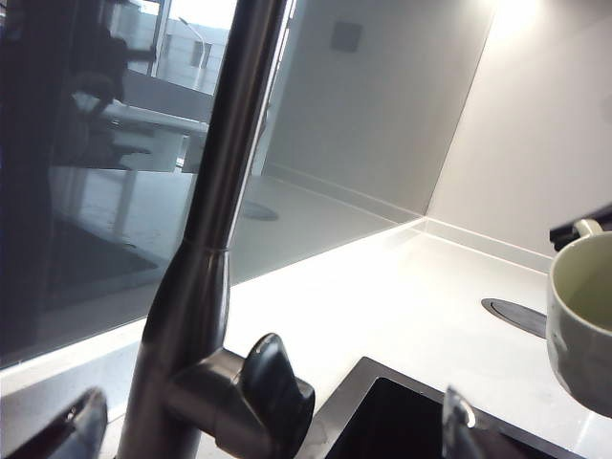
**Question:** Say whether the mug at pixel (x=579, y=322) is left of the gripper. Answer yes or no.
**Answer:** no

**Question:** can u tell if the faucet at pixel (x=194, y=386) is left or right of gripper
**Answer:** left

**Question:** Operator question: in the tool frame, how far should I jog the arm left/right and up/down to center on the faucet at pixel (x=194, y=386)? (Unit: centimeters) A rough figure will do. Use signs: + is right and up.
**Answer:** [-5, -9]

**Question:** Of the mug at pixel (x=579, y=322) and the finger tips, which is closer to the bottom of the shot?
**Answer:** the finger tips

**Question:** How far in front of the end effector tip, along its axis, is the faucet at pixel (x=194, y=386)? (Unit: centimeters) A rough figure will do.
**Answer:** 8

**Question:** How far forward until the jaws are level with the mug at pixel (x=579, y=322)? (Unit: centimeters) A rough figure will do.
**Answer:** 14

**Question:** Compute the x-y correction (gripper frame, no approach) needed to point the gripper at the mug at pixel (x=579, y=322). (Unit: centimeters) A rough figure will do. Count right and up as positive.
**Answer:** [17, -10]

